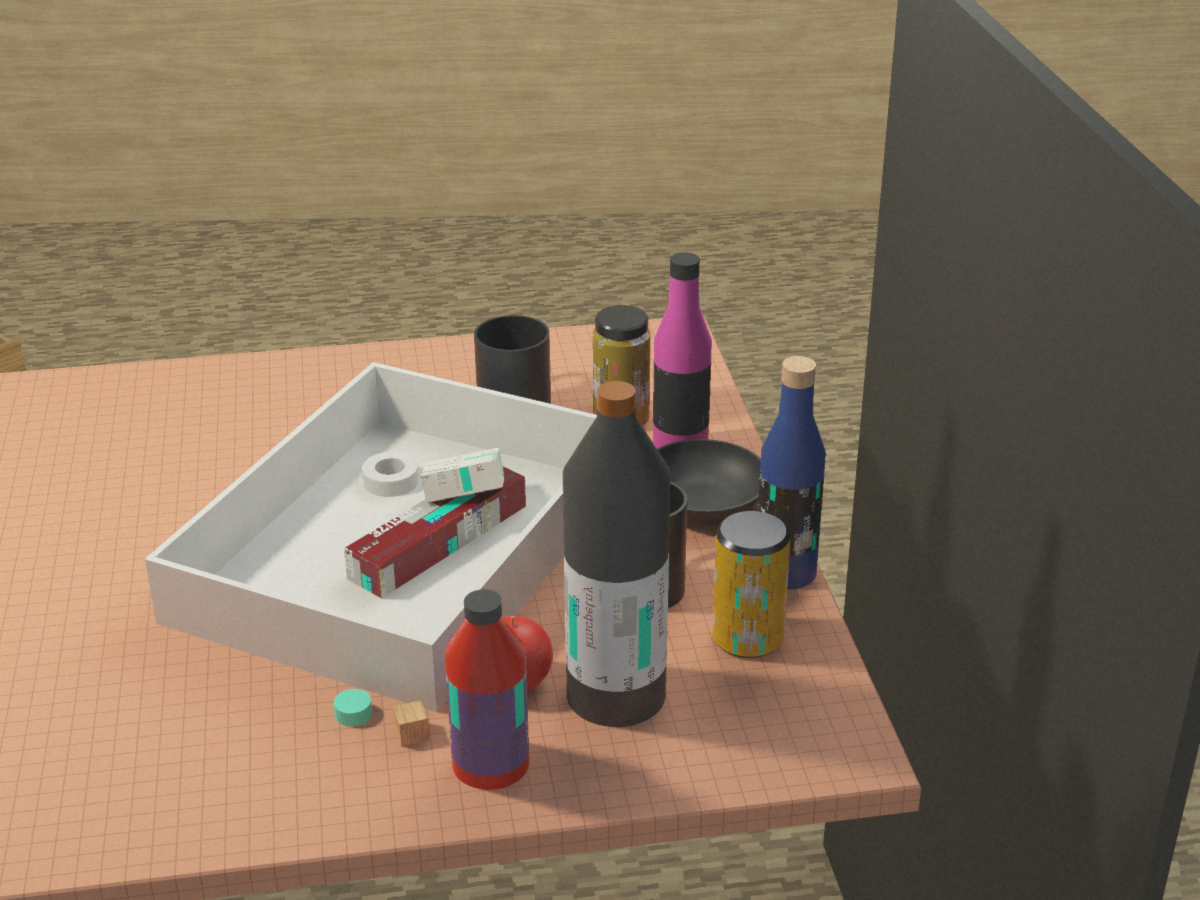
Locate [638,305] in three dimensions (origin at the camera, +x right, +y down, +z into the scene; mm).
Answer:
(93, -350, 4203)

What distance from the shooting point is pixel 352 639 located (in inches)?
59.74

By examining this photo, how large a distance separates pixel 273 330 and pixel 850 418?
1.375 m

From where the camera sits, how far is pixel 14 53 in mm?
4367

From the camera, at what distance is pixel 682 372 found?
5.857ft

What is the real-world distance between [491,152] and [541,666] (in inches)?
125.67

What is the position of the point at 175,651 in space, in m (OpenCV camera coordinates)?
(-0.389, 0.184, 1.590)

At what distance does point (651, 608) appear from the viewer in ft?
4.741

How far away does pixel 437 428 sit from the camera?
6.200 feet

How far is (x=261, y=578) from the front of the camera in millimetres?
1679

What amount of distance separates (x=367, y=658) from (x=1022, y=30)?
3.394 m

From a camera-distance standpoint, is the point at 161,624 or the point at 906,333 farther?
the point at 906,333

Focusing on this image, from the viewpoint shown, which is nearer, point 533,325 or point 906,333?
point 533,325

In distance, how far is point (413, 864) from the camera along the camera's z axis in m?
1.390

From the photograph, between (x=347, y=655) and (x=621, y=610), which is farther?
(x=347, y=655)

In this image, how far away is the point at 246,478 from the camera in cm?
169.9

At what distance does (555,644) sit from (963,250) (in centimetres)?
62.7
